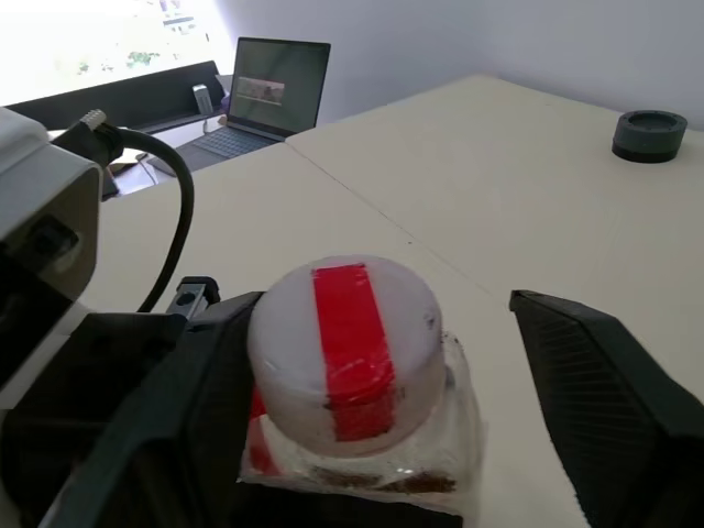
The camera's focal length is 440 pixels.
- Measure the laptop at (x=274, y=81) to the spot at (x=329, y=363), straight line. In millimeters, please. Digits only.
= 1034
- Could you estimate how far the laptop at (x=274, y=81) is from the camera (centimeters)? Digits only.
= 99.6
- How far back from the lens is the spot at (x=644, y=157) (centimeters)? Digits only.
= 48.3
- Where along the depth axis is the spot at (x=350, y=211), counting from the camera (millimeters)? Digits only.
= 481
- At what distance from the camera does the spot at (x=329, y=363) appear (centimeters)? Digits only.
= 7.8
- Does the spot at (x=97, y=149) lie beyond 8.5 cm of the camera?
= Yes.
